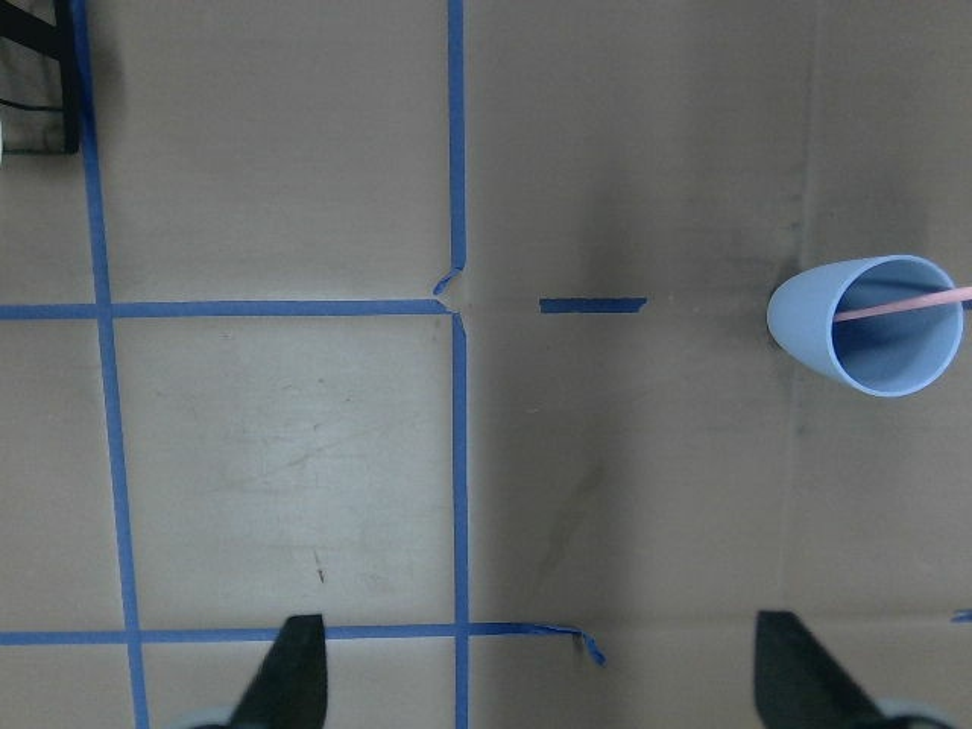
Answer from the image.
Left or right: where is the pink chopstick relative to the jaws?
right
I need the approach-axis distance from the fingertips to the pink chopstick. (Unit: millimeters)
284 millimeters
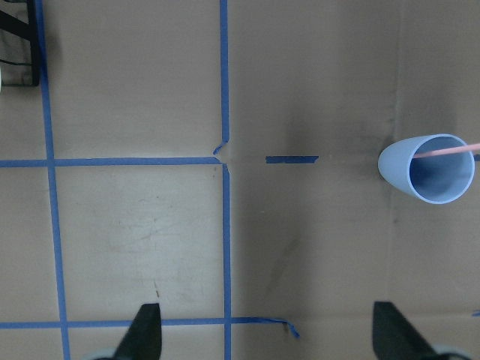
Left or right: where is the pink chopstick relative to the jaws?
right
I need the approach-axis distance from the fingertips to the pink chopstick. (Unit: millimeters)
231 millimeters
